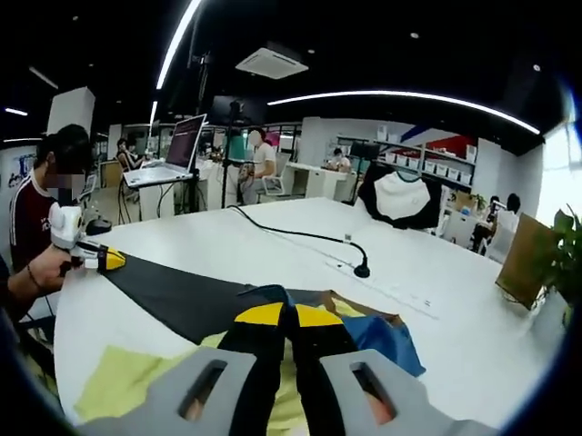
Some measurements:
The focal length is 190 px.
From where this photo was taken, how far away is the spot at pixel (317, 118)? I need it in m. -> 6.0 m
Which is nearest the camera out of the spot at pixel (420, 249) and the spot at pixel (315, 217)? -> the spot at pixel (420, 249)
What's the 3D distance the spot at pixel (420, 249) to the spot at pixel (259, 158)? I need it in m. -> 2.1 m
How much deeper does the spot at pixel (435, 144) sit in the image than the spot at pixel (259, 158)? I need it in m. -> 1.3 m
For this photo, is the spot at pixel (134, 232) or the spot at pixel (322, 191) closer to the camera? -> the spot at pixel (134, 232)
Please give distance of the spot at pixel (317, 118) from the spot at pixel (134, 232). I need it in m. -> 6.8 m
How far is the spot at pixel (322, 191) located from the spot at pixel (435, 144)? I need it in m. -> 3.4 m
